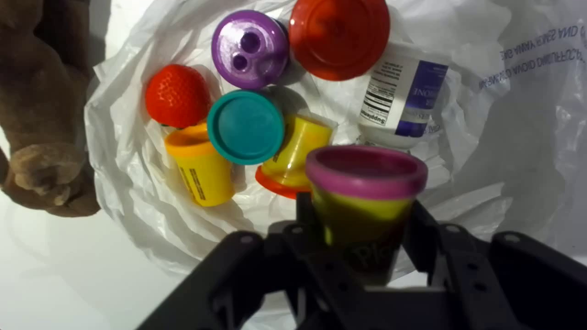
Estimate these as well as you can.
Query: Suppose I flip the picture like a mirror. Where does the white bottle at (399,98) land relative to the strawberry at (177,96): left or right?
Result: Left
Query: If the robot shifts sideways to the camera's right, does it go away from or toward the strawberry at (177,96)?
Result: Away from
